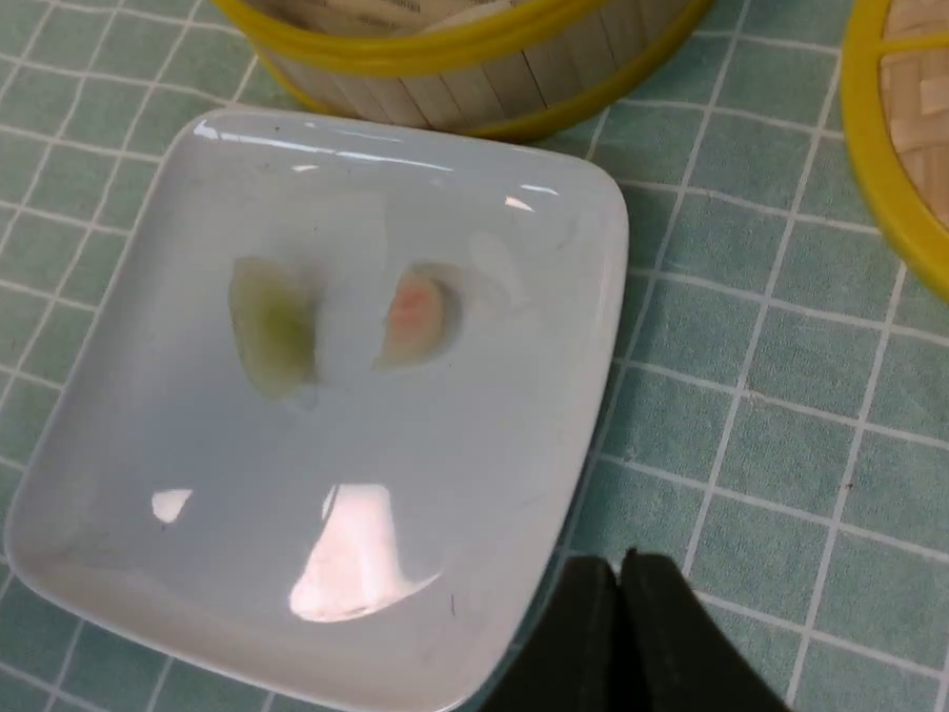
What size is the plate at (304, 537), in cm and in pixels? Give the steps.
Real size ≈ 23.9 cm
Edge pixels: (223, 673), (440, 135)
Apparent size = √((440 - 223)² + (673 - 135)²) = 580 px
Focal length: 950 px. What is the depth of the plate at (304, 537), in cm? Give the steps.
Distance = focal length × real size / apparent size = 950 × 23.9 / 580 = 39.1 cm
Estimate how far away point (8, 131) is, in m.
0.509
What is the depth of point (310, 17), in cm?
44.7
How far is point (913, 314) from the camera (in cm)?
36.5
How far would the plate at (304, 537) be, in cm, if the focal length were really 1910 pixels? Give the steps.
Distance = focal length × real size / apparent size = 1910 × 23.9 / 580 = 78.7 cm
